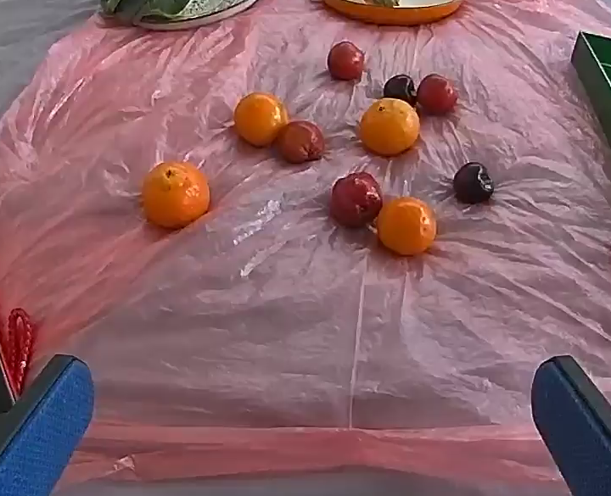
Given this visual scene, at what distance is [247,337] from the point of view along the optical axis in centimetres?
27.6

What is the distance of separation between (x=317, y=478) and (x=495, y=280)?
0.153 meters

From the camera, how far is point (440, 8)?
51.1cm

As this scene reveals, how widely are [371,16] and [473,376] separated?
0.410m

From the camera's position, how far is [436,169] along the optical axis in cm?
36.0

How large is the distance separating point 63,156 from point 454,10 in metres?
0.440

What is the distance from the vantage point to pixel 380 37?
1.612 ft

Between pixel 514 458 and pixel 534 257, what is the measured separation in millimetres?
130

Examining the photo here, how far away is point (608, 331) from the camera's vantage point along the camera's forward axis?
10.51 inches

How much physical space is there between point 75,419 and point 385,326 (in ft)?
0.657

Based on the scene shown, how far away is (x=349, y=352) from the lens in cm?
26.9

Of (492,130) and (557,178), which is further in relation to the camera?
(492,130)

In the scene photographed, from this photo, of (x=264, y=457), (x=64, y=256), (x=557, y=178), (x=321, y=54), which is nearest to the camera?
(x=264, y=457)

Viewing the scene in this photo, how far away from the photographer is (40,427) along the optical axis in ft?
0.282

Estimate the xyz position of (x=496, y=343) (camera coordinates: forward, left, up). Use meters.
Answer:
(0.268, -0.103, -0.053)

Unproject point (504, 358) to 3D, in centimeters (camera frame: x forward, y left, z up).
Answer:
(26.1, -10.6, -6.0)

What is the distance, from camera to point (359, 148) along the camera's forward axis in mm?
381

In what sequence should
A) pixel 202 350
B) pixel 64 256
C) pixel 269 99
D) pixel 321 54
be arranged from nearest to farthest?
pixel 202 350
pixel 64 256
pixel 269 99
pixel 321 54

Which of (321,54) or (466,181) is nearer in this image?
(466,181)

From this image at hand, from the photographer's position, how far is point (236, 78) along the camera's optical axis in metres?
0.426

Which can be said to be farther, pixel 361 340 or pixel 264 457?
pixel 361 340

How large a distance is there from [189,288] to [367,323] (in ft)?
0.338

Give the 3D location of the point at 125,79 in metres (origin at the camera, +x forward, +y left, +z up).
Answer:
(0.423, 0.159, 0.147)
